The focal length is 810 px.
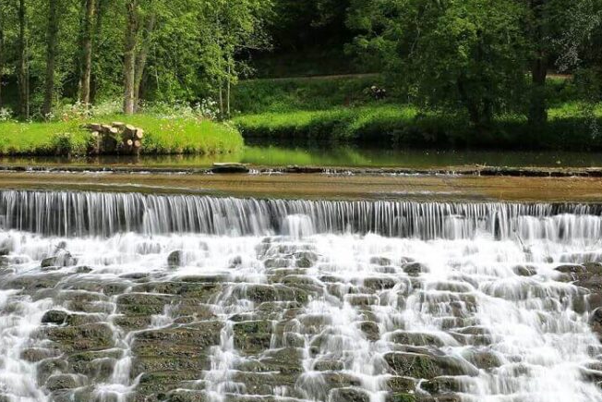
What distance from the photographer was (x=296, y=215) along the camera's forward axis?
10.4 meters

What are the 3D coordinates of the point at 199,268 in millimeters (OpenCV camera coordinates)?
(-1203, 801, 9644)

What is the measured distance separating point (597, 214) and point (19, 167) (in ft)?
30.6

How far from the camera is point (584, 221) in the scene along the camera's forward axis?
10.3 m

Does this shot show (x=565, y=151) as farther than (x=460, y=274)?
Yes

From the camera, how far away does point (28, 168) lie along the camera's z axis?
13778mm

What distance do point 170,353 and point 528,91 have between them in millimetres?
21402

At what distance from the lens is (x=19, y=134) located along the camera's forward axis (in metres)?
19.2

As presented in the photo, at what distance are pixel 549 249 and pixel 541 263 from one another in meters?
0.38

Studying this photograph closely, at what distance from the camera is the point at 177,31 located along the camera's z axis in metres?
27.1

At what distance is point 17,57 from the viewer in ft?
114

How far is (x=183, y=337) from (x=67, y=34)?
22733 millimetres

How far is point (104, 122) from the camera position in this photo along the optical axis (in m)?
21.0

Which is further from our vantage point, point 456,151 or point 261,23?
point 261,23

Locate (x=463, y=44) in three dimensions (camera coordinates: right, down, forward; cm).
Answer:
(540, -518, 2686)

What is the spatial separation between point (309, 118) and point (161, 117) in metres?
14.3

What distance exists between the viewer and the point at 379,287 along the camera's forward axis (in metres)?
9.05

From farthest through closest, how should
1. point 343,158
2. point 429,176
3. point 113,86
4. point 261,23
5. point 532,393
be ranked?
point 261,23 → point 113,86 → point 343,158 → point 429,176 → point 532,393

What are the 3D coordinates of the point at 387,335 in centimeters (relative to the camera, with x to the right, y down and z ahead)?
(87, 136, 820)

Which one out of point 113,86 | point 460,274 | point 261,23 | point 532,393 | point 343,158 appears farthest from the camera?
point 261,23

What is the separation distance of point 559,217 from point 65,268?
618cm

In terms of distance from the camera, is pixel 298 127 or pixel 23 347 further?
pixel 298 127

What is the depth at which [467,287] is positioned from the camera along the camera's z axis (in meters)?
9.09
